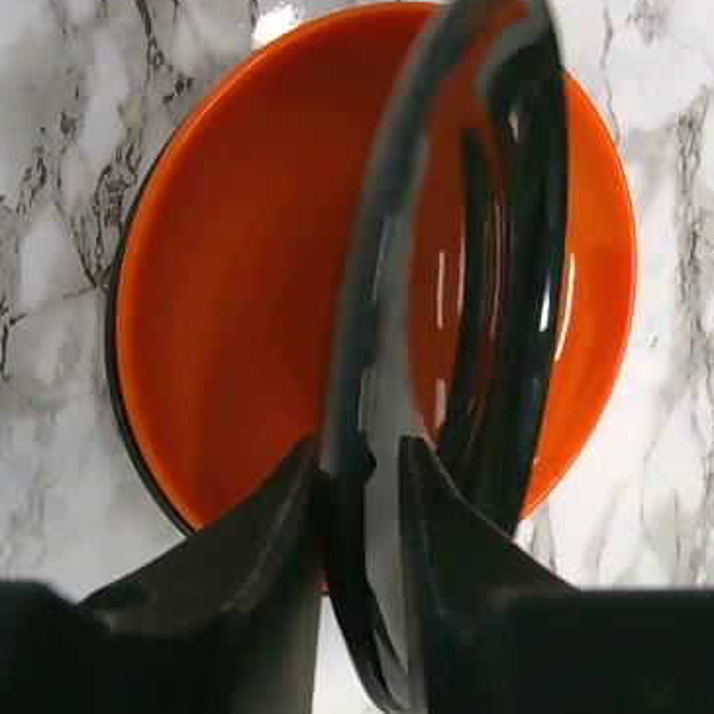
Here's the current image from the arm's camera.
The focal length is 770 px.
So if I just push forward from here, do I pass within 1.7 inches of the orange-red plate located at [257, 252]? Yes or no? Yes
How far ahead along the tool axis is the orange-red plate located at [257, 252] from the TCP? About 0.056 metres, forward only.
